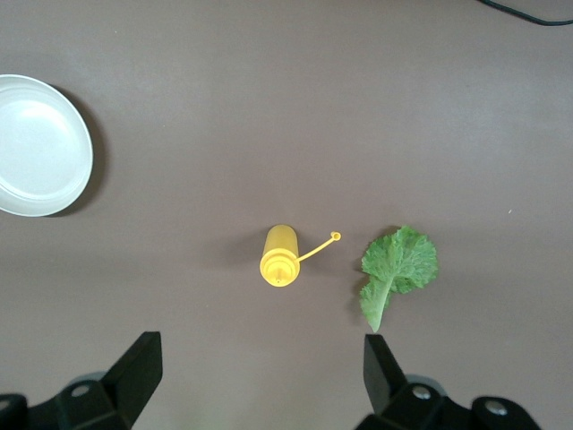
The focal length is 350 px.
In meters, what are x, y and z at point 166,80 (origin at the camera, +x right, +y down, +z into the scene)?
(-0.176, -0.198, 0.499)

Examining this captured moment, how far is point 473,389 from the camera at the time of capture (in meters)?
0.612

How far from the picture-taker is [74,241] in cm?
54.7

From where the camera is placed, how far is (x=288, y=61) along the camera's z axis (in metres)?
0.496

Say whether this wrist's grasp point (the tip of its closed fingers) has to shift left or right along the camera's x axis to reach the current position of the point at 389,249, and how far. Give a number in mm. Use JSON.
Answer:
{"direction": "right", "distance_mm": 169}

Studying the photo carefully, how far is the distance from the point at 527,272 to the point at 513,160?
18.9 cm

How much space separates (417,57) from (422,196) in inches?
8.02

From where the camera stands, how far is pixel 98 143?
0.516m

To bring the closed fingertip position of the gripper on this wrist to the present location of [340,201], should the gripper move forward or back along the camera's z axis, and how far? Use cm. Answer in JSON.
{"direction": "forward", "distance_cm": 37.5}

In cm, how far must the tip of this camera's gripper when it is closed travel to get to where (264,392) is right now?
51.2

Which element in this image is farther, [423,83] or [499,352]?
[499,352]

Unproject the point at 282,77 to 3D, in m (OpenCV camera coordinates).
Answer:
(-0.009, -0.201, 0.500)

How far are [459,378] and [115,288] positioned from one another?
0.613 metres

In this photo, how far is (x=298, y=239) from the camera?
1.808ft

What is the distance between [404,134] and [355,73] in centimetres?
11.5

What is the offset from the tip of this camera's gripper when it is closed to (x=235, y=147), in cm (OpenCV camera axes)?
(-6.8, -16.3, 35.6)

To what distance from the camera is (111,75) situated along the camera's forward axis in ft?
1.630

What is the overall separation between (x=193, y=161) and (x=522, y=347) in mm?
634

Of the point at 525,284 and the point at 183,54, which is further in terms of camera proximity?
the point at 525,284

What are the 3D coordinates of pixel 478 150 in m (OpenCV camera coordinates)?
(0.289, -0.101, 0.524)

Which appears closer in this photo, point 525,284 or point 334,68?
point 334,68

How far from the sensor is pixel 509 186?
0.537 meters

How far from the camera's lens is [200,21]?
0.483 meters

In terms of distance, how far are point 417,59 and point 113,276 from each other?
1.889ft

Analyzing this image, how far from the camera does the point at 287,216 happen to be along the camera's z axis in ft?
1.780
